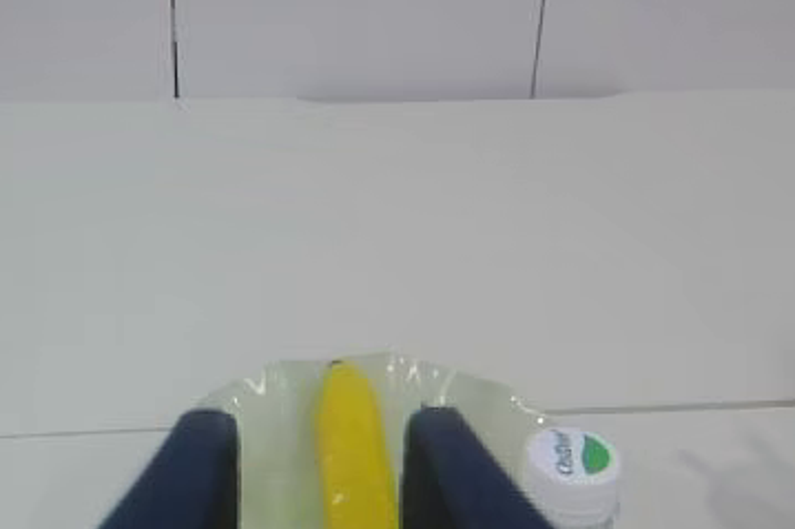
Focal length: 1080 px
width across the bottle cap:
0.030 meters.
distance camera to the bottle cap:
0.344 meters.
